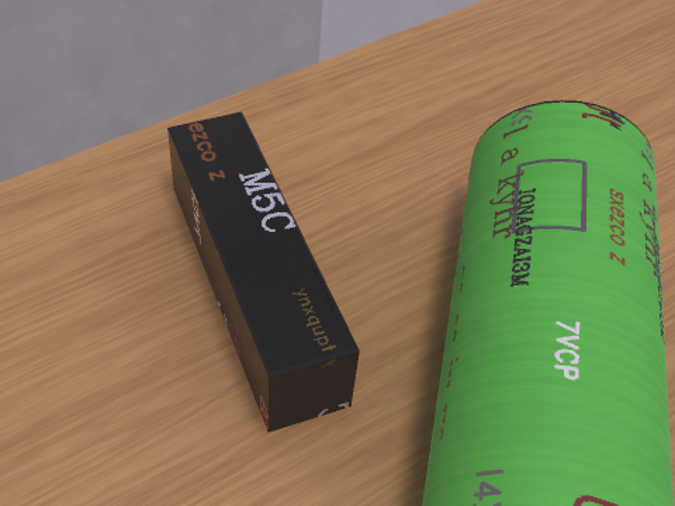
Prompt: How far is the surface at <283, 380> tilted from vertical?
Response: Around 1°.

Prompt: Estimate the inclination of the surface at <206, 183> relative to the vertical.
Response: Around 90°.

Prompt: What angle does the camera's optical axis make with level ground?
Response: Around 49°.

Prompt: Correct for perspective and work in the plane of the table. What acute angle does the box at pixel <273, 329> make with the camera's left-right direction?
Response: Around 68°.

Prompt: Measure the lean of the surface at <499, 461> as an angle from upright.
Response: Around 58°.

